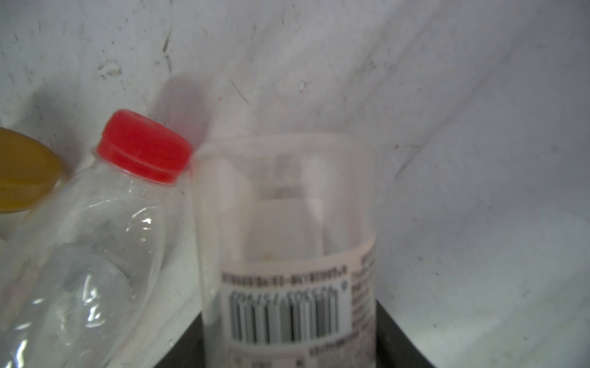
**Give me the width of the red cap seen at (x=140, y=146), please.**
21mm, roughly.

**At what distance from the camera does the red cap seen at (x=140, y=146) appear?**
Around 78mm.

